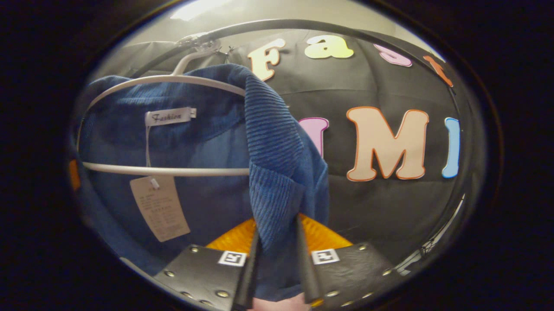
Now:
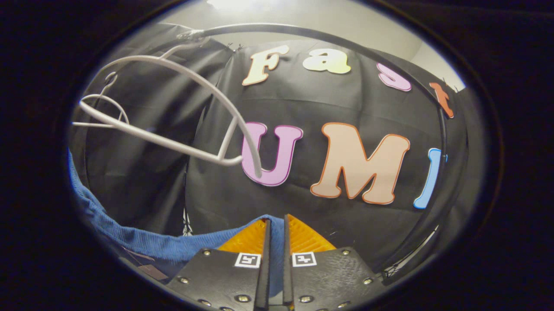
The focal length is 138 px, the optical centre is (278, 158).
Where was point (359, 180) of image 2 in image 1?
[391, 159]
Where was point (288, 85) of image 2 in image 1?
[299, 77]
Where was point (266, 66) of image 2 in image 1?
[269, 62]
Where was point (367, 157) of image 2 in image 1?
[394, 135]
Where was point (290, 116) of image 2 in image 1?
[310, 108]
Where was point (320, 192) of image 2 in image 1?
[356, 177]
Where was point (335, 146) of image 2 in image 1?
[363, 129]
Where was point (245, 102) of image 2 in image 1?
hidden
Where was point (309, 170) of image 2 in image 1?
[341, 157]
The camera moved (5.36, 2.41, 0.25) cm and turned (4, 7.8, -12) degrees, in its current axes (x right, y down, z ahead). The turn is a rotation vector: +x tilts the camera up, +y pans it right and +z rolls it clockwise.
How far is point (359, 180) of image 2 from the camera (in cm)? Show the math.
Match in image 1: (391, 159)
Lens distortion: too large to triangulate
Depth ≈ 41.2 cm
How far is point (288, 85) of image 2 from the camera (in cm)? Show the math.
Match in image 1: (299, 77)
Lens distortion: too large to triangulate
Depth ≈ 54.1 cm
